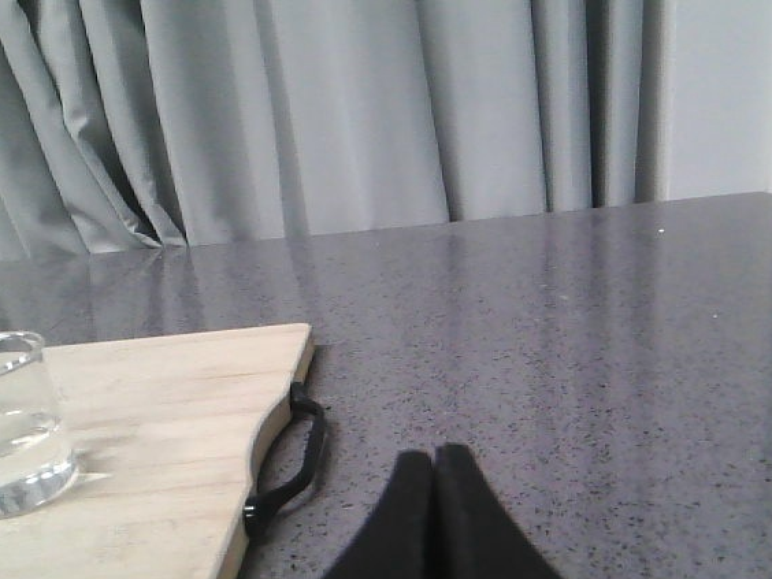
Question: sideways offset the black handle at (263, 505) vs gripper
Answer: The side-to-side move that centers the gripper on the black handle at (263, 505) is 6.8 cm to the left.

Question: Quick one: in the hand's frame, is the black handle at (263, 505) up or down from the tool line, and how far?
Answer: For the arm to point straight at the black handle at (263, 505), its up/down shift in the gripper frame is 9.1 cm down.

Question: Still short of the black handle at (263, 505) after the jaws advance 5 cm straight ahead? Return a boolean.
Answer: true

